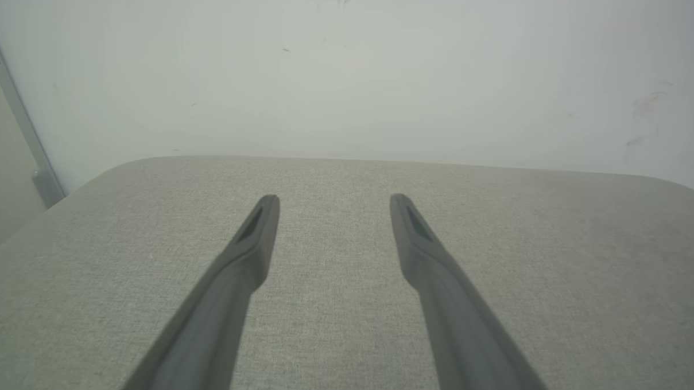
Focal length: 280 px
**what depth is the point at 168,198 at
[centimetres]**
Around 36.6 cm

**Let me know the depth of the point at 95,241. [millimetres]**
Around 295 mm

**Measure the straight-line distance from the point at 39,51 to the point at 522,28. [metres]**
Around 1.005 m

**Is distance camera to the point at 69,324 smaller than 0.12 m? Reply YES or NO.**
NO

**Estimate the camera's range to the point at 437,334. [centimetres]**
Around 6.6 cm

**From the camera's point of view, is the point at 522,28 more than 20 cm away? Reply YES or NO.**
YES

